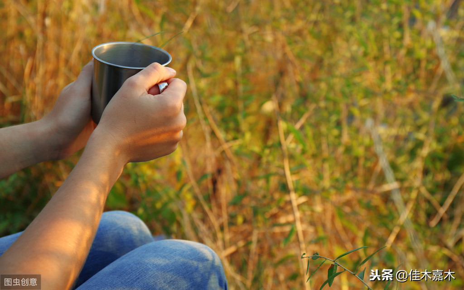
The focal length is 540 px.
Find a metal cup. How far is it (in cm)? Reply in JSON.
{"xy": [118, 69], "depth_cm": 50.3}
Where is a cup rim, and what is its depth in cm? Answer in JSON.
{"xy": [128, 43], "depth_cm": 55.2}
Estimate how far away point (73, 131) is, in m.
0.573
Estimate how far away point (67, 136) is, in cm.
57.3
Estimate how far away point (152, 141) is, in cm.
50.8
